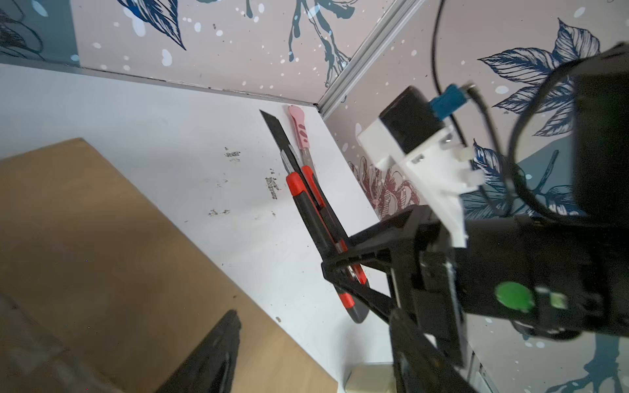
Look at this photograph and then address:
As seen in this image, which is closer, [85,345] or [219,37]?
[85,345]

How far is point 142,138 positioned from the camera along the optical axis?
0.324 meters

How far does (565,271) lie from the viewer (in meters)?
0.106

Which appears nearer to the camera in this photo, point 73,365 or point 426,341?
point 426,341

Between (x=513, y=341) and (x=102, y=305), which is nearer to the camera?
(x=102, y=305)

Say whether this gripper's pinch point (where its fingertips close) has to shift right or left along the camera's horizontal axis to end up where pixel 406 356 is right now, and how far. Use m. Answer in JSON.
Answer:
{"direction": "right", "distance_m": 0.034}

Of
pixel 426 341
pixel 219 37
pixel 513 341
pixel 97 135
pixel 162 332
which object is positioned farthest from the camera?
pixel 513 341

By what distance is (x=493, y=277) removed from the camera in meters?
0.122

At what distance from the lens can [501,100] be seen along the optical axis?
44.9 cm

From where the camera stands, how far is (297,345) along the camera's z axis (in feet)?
0.522

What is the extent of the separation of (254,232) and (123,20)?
356 mm

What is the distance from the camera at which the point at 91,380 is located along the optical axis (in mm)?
95

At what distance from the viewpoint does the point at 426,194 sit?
136 mm

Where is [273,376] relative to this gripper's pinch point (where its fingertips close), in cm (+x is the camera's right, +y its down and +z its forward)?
(-2.4, 5.7, 4.4)

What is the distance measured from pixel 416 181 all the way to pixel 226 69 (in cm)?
48.6

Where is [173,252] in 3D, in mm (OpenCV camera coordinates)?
(-87, 36, 138)

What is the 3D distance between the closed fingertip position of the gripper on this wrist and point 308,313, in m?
0.289

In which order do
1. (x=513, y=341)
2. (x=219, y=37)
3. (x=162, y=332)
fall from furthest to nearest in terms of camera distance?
(x=513, y=341) > (x=219, y=37) > (x=162, y=332)

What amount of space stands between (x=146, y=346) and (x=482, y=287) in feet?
0.593

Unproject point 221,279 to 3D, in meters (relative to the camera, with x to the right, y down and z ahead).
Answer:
(-0.062, 0.055, 0.148)

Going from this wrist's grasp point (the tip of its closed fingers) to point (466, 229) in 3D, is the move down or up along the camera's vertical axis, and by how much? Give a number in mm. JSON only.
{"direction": "up", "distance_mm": 28}

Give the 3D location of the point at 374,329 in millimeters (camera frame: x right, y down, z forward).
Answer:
(116, 243, 415)

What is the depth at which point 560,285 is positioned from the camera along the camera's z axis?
106mm

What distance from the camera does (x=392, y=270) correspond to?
5.68 inches

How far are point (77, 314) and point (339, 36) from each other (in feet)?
2.092

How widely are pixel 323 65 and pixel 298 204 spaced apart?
536 millimetres

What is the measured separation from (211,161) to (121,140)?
11.8 cm
